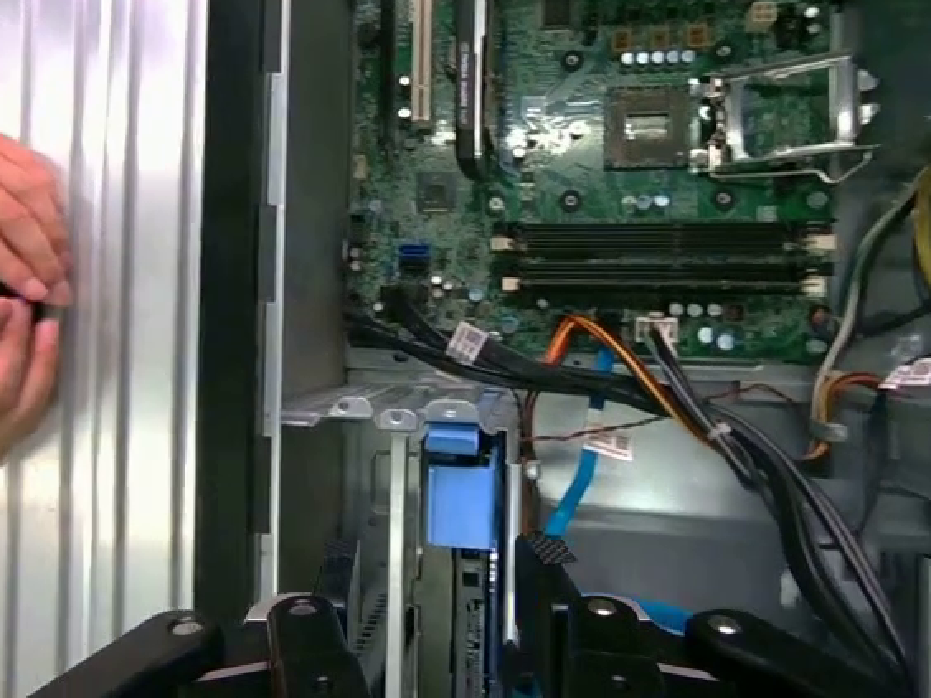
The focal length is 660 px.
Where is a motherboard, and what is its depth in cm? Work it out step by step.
Pixel: (606, 94)
Endpoints: (354, 122), (857, 134)
Span in the image = √((857 - 354)² + (134 - 122)²) = 503 px
Real span ≈ 24.6 cm
Distance = focal length × real span / span in the image = 660 × 24.6 / 503 = 32.3 cm
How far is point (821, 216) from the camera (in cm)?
31.8
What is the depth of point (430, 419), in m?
0.21
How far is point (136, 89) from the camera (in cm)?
42.2
